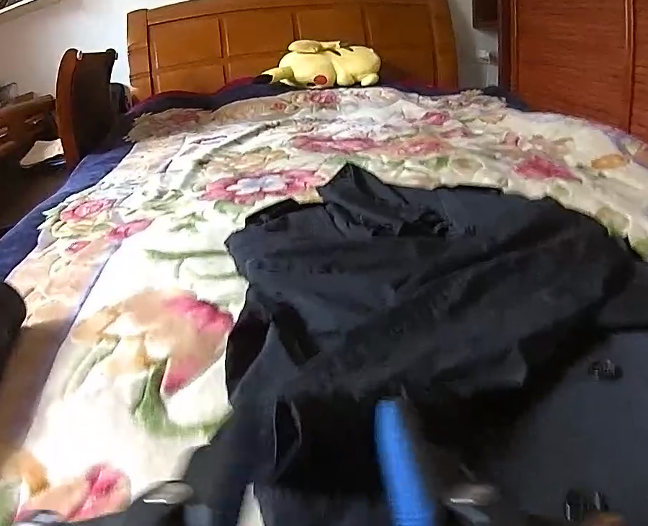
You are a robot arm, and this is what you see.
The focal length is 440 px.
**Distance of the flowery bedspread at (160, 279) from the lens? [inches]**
17.6

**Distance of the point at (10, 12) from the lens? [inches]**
51.8

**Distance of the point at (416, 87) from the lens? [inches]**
64.6

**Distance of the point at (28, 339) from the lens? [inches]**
14.3

